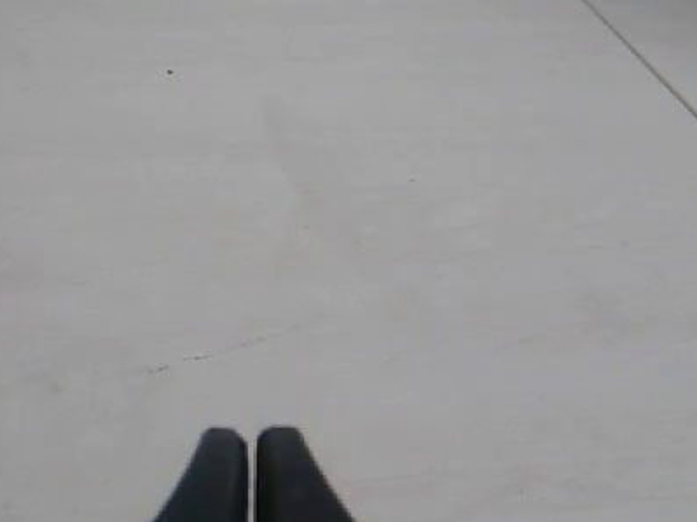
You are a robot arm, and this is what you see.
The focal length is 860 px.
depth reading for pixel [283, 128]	46.1 centimeters
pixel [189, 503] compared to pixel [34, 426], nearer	pixel [189, 503]
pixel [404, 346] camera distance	34.6 centimeters
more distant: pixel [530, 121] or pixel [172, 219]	pixel [530, 121]
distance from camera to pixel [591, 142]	48.4 centimeters
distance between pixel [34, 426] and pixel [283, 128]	22.5 centimeters
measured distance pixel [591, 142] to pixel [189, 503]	42.9 centimeters
